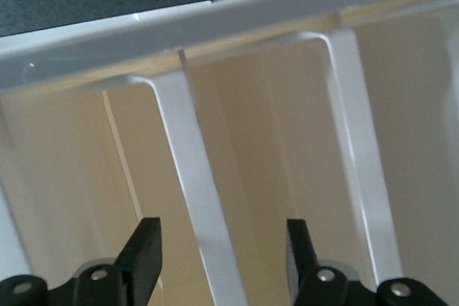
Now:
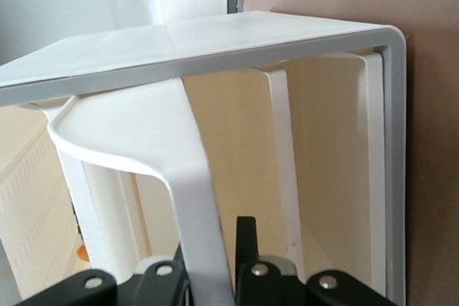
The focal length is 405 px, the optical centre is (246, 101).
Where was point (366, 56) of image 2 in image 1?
out of view
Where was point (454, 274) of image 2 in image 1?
out of view
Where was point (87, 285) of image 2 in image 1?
on the gripper
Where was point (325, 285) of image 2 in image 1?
on the gripper
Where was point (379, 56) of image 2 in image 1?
out of view
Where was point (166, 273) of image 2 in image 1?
on the gripper
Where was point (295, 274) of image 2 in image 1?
on the gripper
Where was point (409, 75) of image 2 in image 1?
out of view
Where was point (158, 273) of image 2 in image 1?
on the gripper
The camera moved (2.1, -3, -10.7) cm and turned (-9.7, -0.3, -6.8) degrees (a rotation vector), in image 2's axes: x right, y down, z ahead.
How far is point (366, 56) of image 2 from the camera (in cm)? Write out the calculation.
Match in image 1: out of view, so can't triangulate
Depth by eye ≈ 26.6 cm
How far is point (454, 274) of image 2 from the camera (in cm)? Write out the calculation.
Match in image 1: out of view, so can't triangulate
Depth by eye ≈ 25.7 cm
